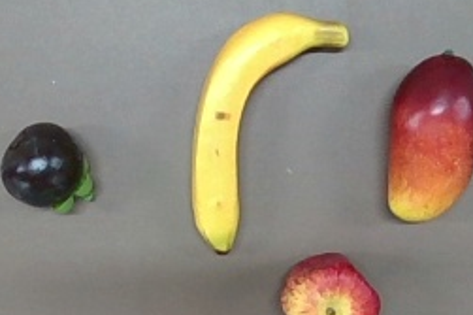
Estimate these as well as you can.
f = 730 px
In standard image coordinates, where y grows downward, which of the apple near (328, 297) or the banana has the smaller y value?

The banana

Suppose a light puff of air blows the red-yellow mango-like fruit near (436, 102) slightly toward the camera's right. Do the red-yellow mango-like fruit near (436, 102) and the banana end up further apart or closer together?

Further apart

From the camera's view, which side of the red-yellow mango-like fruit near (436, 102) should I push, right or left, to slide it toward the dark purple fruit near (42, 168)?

Right

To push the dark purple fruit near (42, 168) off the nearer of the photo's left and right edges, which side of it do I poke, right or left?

Right

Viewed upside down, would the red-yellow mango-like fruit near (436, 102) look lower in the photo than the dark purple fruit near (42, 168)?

Yes

